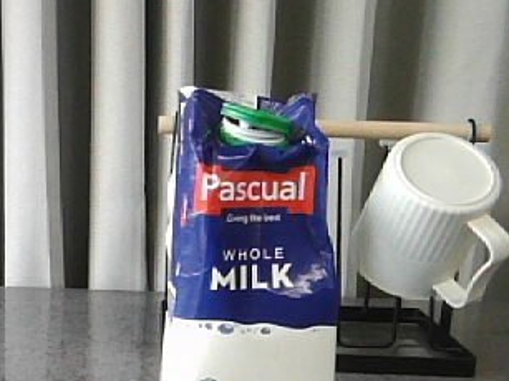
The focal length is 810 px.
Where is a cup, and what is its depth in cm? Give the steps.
Pixel: (425, 214)
Edges: (405, 297), (476, 147)
Apparent size = sqrt((476 - 405)^2 + (297 - 147)^2) = 166 px
True size: about 11.5 cm
Distance = focal length * true size / apparent size = 810 * 11.5 / 166 = 56.1 cm
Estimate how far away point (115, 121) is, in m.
0.747
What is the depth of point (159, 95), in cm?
74.6
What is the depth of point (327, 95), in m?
0.747
